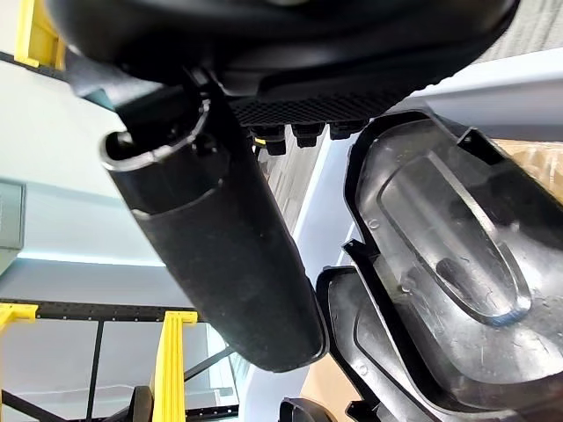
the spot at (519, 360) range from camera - 15.1 cm
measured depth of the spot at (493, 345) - 15.8 cm
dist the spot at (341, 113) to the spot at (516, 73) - 16.3 cm
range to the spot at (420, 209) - 20.1 cm
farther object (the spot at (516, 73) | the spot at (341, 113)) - the spot at (516, 73)
